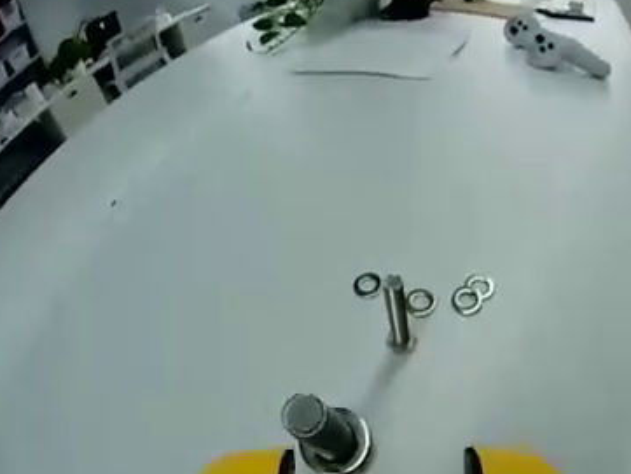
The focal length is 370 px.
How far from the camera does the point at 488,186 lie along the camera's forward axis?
0.279 metres

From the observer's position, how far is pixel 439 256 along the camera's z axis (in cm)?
24.3

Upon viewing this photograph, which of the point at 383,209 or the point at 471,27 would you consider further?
the point at 471,27

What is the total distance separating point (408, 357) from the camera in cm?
19.8

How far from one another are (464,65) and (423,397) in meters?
0.471

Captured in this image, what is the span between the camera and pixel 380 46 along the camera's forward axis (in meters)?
0.585

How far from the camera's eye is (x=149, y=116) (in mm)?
645

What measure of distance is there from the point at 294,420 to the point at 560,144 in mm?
344

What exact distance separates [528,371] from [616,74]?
54.5 centimetres

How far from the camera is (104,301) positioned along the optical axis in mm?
306

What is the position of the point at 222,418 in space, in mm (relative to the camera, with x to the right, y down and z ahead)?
(-60, 108, 201)

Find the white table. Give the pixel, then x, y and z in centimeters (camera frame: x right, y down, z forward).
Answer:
(194, 230), at (-11.4, -0.9, 33.6)

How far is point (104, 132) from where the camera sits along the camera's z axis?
70.2 cm

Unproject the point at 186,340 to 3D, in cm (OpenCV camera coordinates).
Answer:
(-9.6, 7.1, 25.0)

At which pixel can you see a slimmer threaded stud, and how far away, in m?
[395,310], 0.174 m

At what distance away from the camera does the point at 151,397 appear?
223 mm

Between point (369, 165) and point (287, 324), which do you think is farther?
point (369, 165)

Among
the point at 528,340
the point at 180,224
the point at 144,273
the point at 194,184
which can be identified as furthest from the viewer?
the point at 194,184

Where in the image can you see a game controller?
(556, 44)
